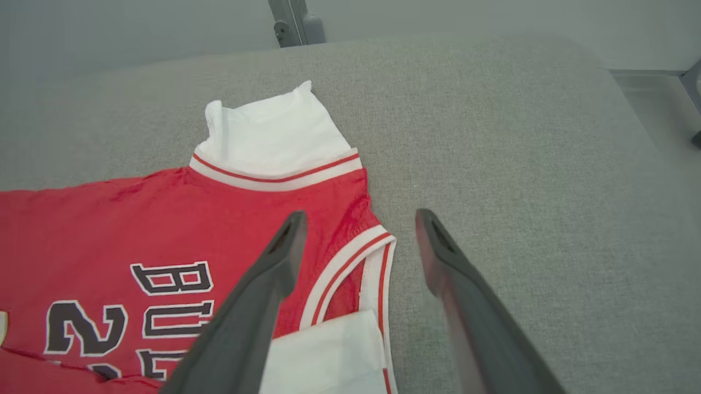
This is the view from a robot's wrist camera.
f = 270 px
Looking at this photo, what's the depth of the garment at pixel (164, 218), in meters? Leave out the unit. 0.239
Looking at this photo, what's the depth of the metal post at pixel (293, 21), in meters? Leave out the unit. 0.571
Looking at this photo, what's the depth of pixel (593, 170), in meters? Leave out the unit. 0.240
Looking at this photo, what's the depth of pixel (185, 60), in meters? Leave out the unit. 0.353
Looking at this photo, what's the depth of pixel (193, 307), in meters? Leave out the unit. 0.208
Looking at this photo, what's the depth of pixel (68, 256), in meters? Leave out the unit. 0.234
